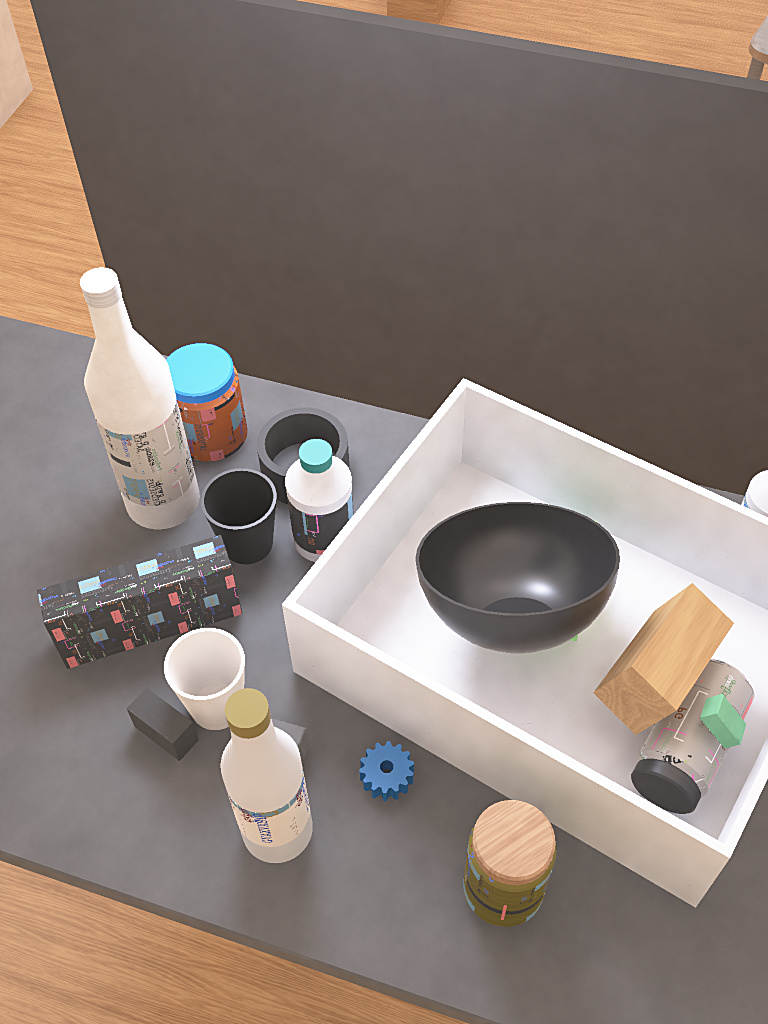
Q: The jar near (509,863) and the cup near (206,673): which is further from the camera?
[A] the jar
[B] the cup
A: B
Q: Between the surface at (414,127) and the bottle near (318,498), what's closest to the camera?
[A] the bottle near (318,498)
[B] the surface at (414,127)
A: A
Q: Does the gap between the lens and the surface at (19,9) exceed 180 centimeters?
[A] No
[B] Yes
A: B
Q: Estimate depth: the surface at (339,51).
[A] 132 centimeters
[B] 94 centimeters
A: A
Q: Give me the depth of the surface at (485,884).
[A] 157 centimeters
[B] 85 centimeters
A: B
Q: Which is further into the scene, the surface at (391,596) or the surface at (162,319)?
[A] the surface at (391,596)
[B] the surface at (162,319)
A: B
